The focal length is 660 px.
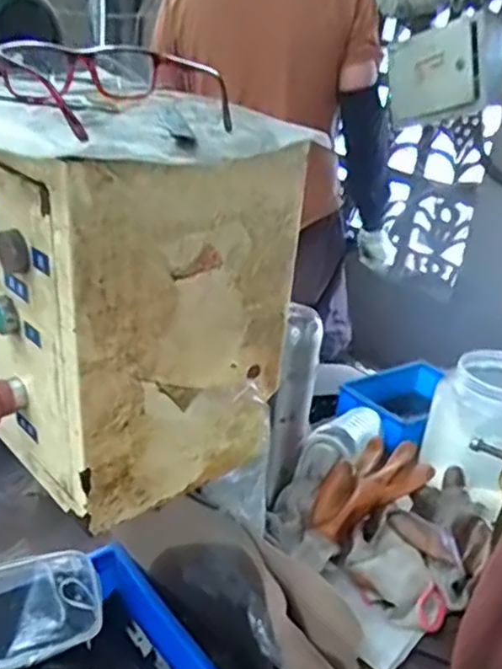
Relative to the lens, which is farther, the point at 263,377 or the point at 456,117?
the point at 456,117

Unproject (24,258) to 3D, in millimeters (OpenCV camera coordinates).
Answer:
(-158, -52, 462)

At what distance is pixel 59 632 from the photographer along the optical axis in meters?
0.752

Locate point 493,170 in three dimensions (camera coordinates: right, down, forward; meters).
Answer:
(0.919, -0.616, 2.661)

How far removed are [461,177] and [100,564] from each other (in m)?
2.396

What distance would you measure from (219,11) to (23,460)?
1.332 metres

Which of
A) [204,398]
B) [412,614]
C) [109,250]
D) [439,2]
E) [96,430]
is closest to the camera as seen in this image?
[109,250]

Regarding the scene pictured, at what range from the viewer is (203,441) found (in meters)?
0.555

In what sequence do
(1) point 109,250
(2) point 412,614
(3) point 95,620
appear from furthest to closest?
(3) point 95,620, (2) point 412,614, (1) point 109,250

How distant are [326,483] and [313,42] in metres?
1.132

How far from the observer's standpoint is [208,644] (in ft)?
2.501

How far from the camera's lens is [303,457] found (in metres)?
0.737

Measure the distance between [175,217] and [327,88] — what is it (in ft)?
4.071

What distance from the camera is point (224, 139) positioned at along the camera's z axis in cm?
45.0

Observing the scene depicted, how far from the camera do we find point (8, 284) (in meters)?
0.489

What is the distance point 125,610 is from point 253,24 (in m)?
1.290

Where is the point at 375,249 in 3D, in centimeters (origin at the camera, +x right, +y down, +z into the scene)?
(32.4, -21.8, 179.4)

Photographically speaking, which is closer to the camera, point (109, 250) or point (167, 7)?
point (109, 250)

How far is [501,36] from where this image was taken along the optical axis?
2.546m

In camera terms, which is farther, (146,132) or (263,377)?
(263,377)

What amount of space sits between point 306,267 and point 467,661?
4.095ft

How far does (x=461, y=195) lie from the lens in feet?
9.212

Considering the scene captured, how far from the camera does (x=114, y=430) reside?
487mm
